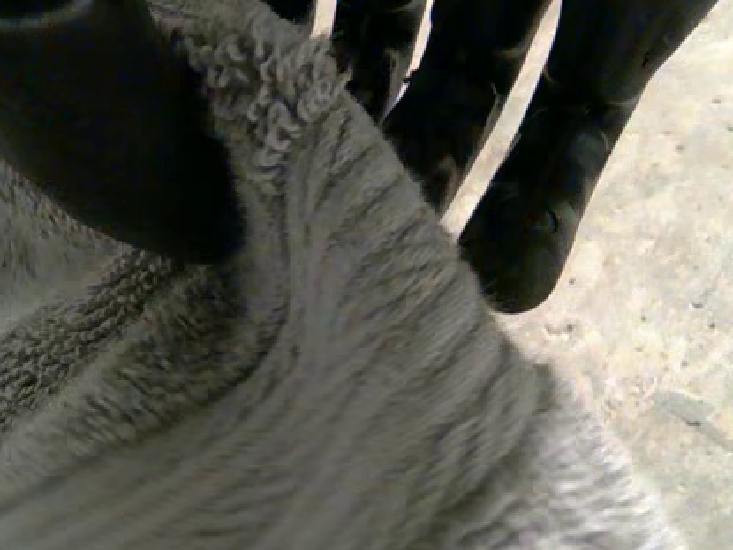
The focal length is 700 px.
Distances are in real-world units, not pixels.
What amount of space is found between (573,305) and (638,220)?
100 millimetres

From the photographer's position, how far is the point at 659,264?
0.658 meters

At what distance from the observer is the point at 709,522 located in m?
0.589

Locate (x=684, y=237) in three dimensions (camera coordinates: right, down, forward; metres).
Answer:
(0.284, -0.032, 0.663)

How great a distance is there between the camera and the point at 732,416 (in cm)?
60.6

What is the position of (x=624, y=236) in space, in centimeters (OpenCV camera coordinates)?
(23.5, -3.5, 67.2)

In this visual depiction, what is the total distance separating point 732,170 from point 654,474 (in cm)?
28.5

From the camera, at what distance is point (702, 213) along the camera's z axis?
0.667 meters

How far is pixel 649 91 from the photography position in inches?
28.06

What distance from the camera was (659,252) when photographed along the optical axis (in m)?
0.662

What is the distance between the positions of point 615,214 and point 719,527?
28.3 centimetres

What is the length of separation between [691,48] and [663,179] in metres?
0.140

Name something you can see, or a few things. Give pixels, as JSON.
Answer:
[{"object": "towel", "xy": [258, 536]}]

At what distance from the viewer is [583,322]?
0.652m

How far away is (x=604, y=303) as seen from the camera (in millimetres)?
655
